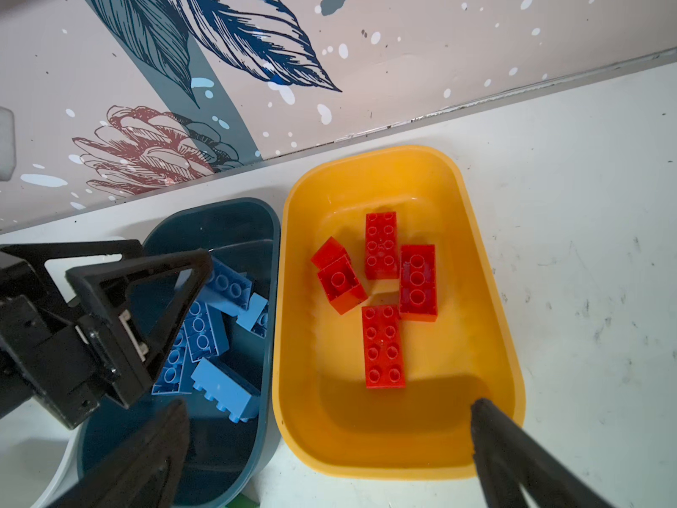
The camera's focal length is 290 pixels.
To reach the yellow plastic tub at (360, 432), does the blue lego at (225, 387) need to go left or right, judging by the image?
Right

In the camera frame, which vertical direction should the end effector take to move away from the yellow plastic tub at (360, 432): up or down?
Up

